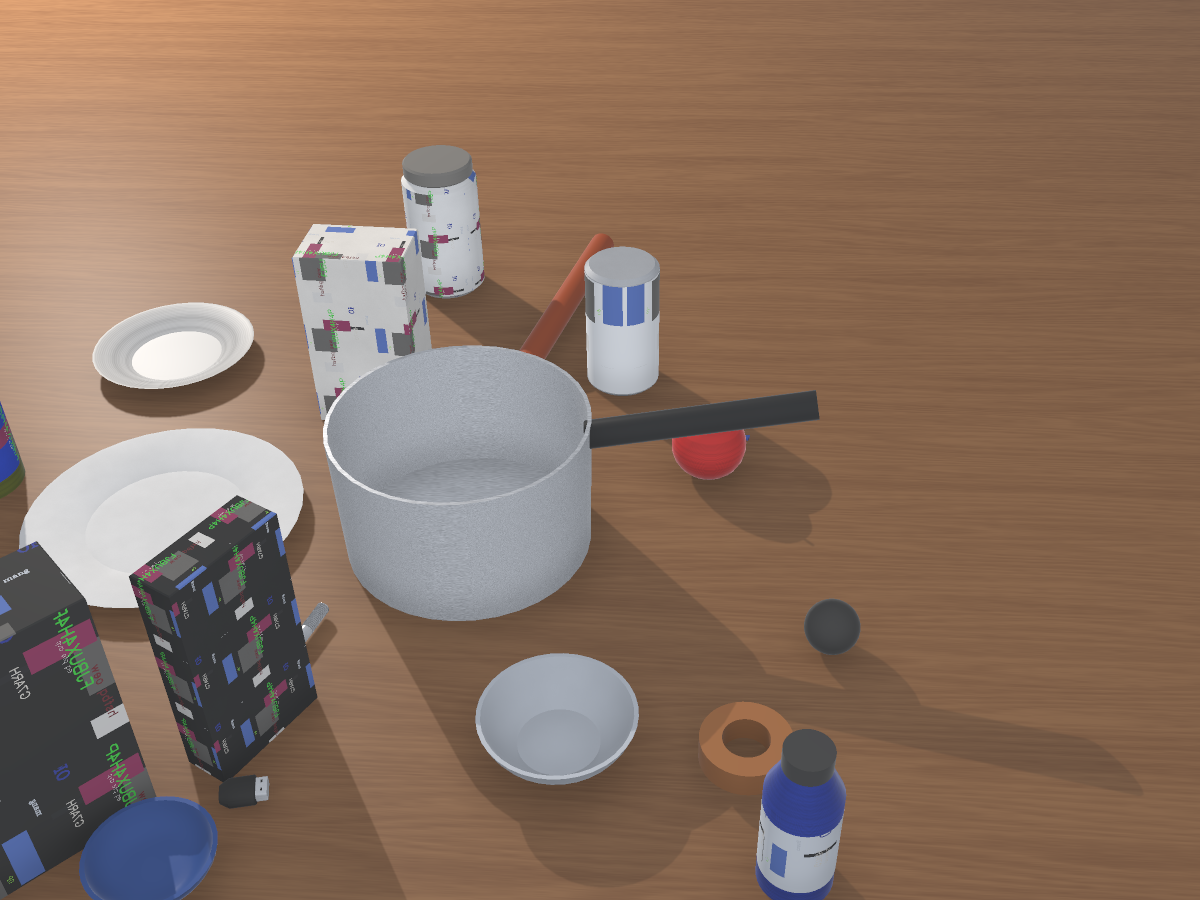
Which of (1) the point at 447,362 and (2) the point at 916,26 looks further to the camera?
(2) the point at 916,26

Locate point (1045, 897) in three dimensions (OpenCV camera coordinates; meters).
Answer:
(0.266, 0.267, 0.781)

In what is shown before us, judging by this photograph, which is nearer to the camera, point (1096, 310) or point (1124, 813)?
point (1124, 813)

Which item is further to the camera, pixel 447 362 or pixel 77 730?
pixel 447 362

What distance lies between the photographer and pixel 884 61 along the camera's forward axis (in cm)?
181.6

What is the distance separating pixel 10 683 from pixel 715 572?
50.4cm

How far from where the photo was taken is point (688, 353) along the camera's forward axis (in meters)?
1.249

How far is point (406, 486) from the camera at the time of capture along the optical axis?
1092 mm

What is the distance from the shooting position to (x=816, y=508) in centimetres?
106.7

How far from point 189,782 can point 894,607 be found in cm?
51.2

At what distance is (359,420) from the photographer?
40.74 inches

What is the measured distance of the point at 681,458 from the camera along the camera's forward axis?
3.530ft

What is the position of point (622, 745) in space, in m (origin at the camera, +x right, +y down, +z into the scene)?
(0.015, 0.191, 0.846)

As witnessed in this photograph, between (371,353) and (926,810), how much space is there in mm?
586

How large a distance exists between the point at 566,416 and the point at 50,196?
0.833m

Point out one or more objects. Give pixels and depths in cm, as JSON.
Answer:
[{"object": "plate", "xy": [173, 345], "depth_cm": 126.9}, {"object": "can", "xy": [622, 320], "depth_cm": 114.1}]

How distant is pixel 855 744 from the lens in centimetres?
87.5

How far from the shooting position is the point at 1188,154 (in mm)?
1569
